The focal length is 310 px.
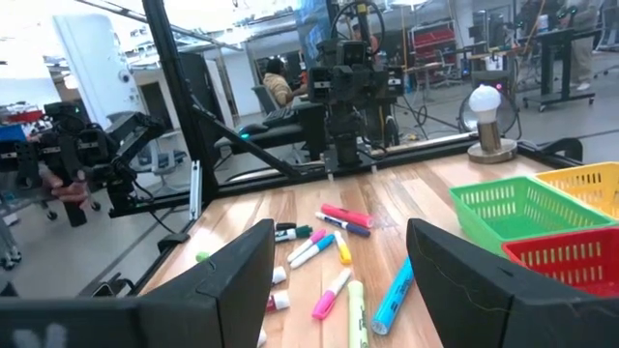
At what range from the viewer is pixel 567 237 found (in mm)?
303

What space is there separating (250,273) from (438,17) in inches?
203.35

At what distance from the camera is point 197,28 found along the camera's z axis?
4357 millimetres

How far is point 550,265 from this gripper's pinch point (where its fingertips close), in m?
0.311

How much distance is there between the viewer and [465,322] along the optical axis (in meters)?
0.072

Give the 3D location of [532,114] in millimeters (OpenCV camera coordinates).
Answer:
(2758, -762, 3866)

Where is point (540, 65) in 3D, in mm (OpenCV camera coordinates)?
(3010, -1451, 4073)

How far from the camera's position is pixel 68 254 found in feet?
8.984

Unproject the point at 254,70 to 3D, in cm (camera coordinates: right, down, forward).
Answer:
(-81.6, -154.5, 457.5)

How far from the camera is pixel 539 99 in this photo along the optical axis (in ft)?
13.162

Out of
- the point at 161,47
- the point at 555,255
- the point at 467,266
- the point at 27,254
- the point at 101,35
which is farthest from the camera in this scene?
the point at 101,35

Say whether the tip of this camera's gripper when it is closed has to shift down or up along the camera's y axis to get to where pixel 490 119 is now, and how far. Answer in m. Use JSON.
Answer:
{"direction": "up", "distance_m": 0.137}

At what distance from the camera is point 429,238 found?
0.088 meters

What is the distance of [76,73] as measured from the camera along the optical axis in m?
3.591

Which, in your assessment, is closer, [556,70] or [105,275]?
[105,275]

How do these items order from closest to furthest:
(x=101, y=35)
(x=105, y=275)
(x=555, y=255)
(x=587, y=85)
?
(x=555, y=255) → (x=105, y=275) → (x=101, y=35) → (x=587, y=85)

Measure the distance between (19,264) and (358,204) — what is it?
3.468 metres

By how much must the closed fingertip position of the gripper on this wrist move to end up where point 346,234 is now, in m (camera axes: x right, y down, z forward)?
(0.047, 0.076, 0.397)

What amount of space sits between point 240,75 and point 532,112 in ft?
13.032

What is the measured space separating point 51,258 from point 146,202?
270.9 centimetres

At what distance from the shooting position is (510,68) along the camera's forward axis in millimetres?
4225

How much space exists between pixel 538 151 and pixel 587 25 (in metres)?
4.714

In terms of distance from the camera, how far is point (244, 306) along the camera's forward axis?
74mm

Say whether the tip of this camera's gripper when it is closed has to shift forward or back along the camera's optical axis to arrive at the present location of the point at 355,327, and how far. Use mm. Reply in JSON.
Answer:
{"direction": "forward", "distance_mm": 195}

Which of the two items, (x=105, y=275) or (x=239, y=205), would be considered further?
(x=105, y=275)

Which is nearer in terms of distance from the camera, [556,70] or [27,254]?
[27,254]

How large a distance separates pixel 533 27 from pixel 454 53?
949mm
